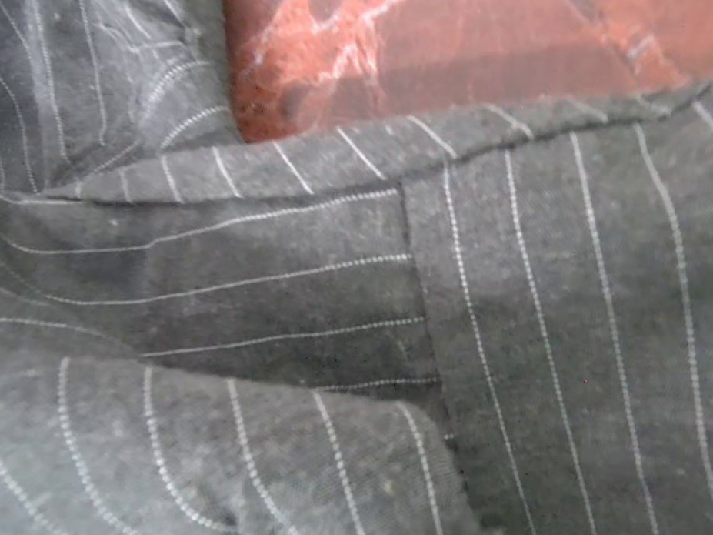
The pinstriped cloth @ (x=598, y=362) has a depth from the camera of 8 cm.
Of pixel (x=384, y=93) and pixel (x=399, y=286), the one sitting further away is pixel (x=384, y=93).
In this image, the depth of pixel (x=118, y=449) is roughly 9 cm.
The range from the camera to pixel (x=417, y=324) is 10 cm.
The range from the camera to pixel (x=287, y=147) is 11 cm.
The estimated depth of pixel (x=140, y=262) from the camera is 13 cm.
